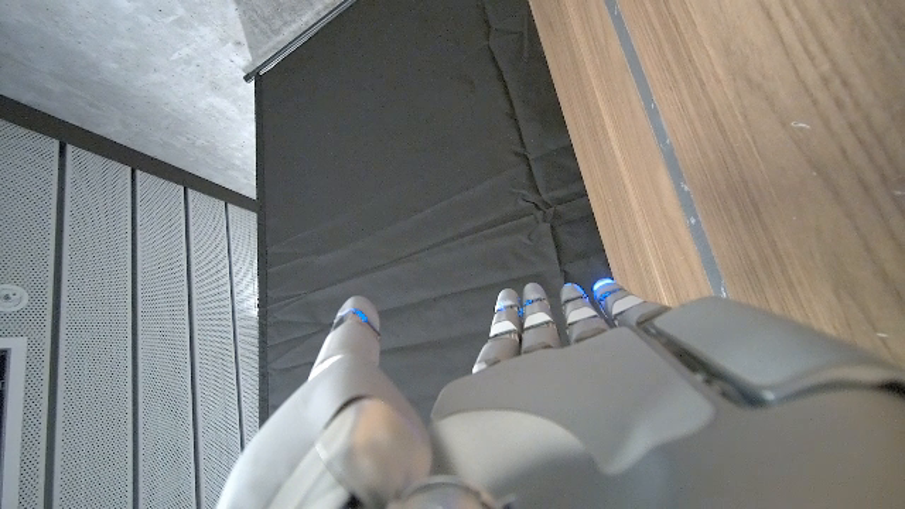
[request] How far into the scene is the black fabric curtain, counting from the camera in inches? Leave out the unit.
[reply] 29.5
